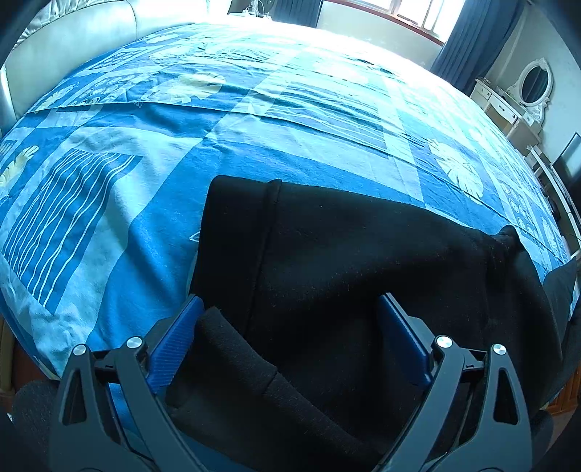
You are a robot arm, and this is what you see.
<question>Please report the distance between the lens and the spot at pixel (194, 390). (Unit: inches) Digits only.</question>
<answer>3.1</answer>
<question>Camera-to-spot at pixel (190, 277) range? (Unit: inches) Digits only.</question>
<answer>4.7</answer>
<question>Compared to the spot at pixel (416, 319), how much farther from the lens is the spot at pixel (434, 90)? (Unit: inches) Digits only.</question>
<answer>19.9</answer>
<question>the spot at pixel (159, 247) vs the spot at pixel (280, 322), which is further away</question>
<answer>spot at pixel (159, 247)</answer>
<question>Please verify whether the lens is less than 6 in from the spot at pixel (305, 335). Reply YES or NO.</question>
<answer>YES</answer>
